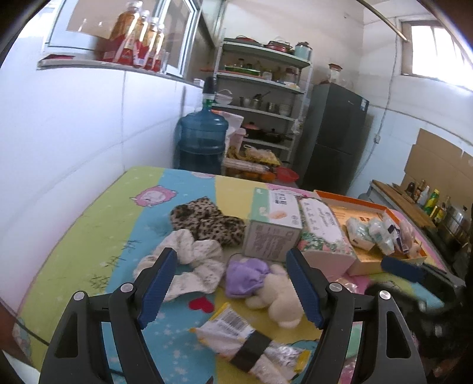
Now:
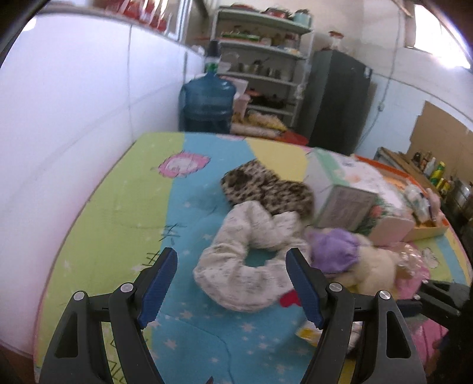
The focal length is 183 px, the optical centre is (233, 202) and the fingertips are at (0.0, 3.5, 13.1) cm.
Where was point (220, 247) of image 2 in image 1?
[152, 257]
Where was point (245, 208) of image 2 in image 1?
[179, 234]
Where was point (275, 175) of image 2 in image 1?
[219, 211]
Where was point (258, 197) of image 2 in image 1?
[195, 227]
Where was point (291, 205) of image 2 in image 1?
[219, 235]
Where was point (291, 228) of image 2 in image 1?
[203, 251]
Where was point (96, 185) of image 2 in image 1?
[87, 206]
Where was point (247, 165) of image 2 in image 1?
[196, 201]
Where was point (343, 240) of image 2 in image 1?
[252, 268]
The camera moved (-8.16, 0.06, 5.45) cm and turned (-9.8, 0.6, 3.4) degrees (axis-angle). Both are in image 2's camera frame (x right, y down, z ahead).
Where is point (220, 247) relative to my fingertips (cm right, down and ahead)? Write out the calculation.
In image 1: (152, 257)
Lens distortion: too large to triangulate
Depth: about 14.1 cm
Right of the camera = (x - centre x) * depth / focal length = (220 - 233) * 14.1 / 183 = -1.0 cm
Down from the camera = (y - centre y) * depth / focal length = (247 - 202) * 14.1 / 183 = 3.5 cm
From the fingertips = (right, down, depth) - fingertips = (-1.0, 3.5, 14.1) - (0.0, 3.5, 13.1) = (-1.0, 0.0, 1.0) cm
If I closed now, would that point be between the fingertips? maybe
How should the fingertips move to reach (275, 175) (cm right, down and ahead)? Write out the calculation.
In image 1: (219, 211)
Lens distortion: small
Corrected for the turn = (219, 211) rotated by (9.8, -0.6, -3.4) degrees = (217, 180)
Disparity in x = 217 - 275 = -58 px
Pixels from centre = 217 - 233 = -16 px
Depth = (focal length * move right - pixels from centre * move ahead) / disparity = (183 * (-8.16) - (-16) * 5.45) / (-58) = (-1493.28 - (-87.2)) / (-58) = -1406.08 / (-58) = 24.2 cm
Right of the camera: about 5.8 cm
Down from the camera: about -3.5 cm
From the fingertips = (right, down, depth) - fingertips = (5.8, -3.5, 24.2) - (0.0, 3.5, 13.1) = (5.8, -7.0, 11.1) cm
If I closed now, would that point be between the fingertips? no
